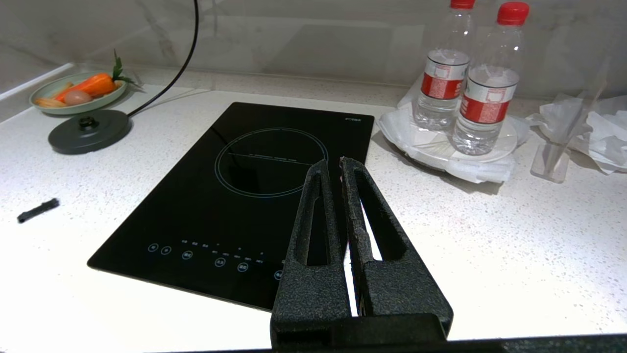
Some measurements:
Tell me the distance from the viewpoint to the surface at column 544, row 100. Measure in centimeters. ~61.2 centimetres
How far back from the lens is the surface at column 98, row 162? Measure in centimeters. ~55.4 centimetres
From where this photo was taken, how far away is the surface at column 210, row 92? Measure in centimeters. ~74.4 centimetres
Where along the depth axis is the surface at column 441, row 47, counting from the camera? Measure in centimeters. ~48.1 centimetres
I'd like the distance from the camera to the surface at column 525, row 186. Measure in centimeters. ~48.4 centimetres
